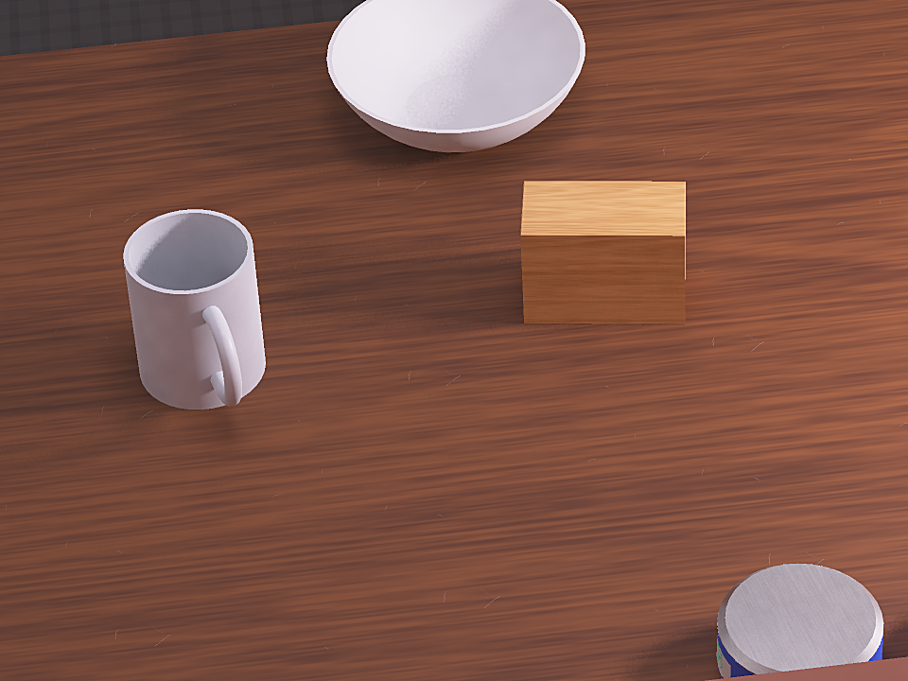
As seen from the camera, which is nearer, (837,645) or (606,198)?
(837,645)

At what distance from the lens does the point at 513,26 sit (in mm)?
2175

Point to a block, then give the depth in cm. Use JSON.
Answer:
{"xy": [603, 253], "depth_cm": 196.4}

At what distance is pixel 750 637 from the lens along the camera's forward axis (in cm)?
176.7

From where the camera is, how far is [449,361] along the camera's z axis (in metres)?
1.983

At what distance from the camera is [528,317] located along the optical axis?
6.563ft

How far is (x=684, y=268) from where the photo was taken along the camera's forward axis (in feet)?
6.459

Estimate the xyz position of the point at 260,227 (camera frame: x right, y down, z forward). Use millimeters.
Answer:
(-116, -68, 2078)

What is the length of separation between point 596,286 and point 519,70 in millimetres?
234

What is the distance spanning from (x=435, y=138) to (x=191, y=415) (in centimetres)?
24.1

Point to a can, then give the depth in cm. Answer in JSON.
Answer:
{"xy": [796, 621], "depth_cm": 177.4}

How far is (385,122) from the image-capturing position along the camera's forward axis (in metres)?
2.074

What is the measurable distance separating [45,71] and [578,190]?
1.324 feet

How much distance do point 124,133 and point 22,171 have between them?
6.9 cm

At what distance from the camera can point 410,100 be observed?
2.156 m

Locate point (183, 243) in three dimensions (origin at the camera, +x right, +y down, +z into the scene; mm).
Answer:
(-153, -55, 1970)

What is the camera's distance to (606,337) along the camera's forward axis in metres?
1.993

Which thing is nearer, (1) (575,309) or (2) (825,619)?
(2) (825,619)

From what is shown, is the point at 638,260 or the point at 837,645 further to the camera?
the point at 638,260
